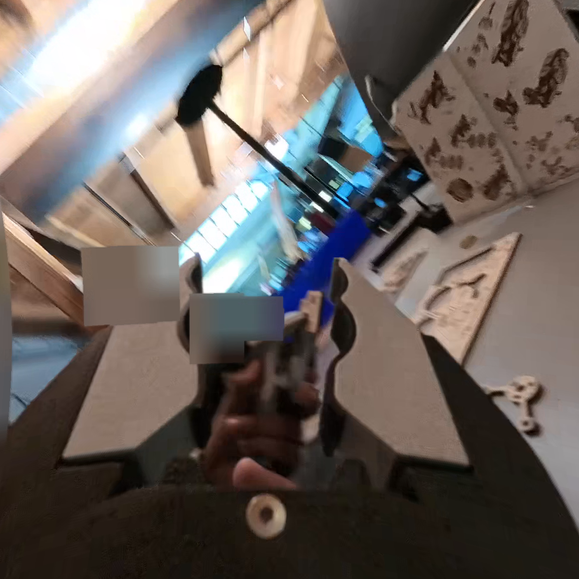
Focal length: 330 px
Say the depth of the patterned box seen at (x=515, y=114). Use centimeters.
30.4 cm, roughly.
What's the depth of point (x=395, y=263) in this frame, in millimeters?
It's about 595 mm away.
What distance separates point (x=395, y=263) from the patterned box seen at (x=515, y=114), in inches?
My estimate is 12.2 in.
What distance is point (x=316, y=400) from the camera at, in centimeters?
It's 26.3 cm away.
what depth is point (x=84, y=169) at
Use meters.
Point (x=84, y=169) sits about 2.265 m away.
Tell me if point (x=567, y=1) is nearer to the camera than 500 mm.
yes
